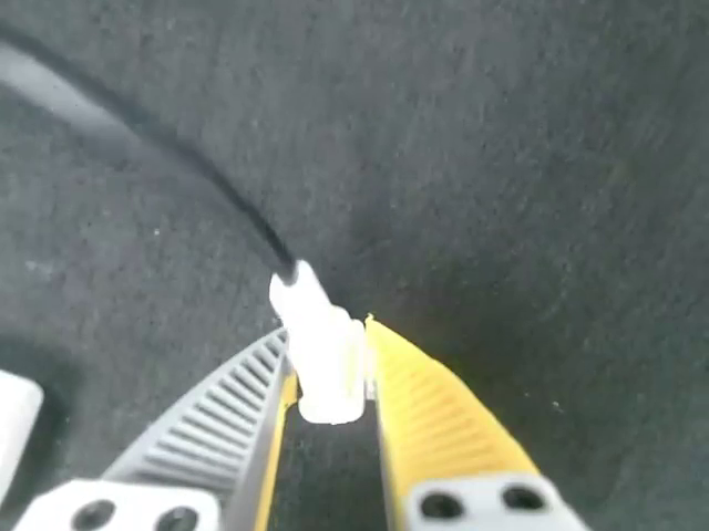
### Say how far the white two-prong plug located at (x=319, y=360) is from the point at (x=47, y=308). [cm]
6.0 cm

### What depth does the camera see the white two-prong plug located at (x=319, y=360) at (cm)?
11.3 cm

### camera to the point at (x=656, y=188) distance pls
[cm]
10.9 cm

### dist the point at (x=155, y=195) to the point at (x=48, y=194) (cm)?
2.1 cm

